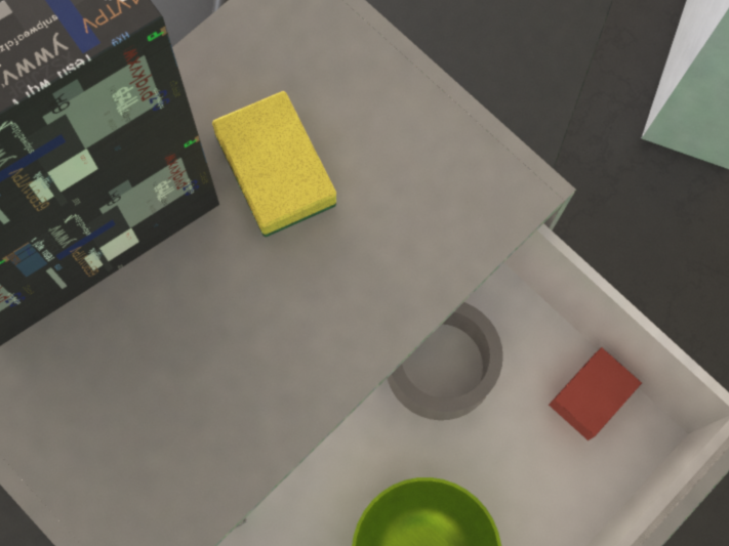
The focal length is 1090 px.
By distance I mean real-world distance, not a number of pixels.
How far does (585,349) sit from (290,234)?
1.020ft

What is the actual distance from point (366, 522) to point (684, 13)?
6.789 ft

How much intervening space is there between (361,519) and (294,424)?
138 millimetres

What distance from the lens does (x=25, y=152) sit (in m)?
0.590

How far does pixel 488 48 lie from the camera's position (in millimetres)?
1636

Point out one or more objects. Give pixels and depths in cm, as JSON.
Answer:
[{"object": "block", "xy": [595, 393], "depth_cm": 93.8}, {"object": "sponge", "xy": [275, 164], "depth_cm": 81.9}]

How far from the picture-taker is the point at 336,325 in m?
0.811

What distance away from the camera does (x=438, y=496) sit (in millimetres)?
916

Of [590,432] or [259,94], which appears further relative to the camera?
[590,432]

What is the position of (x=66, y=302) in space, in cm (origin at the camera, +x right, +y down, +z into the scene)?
(-22.1, 2.2, 80.8)

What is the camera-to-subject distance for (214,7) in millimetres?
1619

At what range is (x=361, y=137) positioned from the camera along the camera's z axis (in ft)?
2.803

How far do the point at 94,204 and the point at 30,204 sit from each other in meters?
0.060

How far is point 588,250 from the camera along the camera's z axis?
2.496 meters

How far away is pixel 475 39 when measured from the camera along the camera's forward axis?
164.0cm

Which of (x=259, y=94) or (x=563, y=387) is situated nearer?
(x=259, y=94)

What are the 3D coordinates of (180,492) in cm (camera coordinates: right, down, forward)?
(-13.0, 15.6, 77.4)
